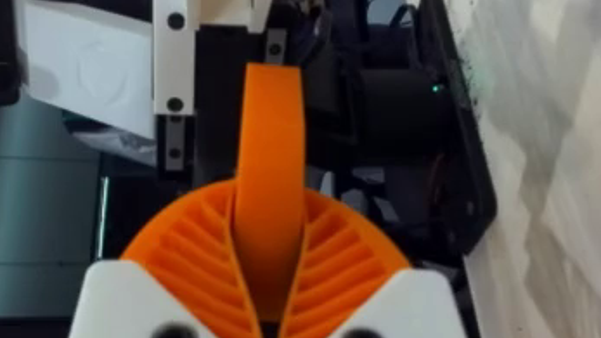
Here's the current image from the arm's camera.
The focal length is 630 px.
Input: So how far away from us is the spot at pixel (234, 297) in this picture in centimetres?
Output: 13.0
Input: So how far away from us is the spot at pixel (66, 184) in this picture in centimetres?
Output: 361.3
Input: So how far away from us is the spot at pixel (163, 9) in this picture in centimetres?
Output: 28.5
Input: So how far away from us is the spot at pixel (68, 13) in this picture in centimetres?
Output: 33.7
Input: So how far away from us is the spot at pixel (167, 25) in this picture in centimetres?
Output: 28.7
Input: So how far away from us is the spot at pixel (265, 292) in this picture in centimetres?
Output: 14.8
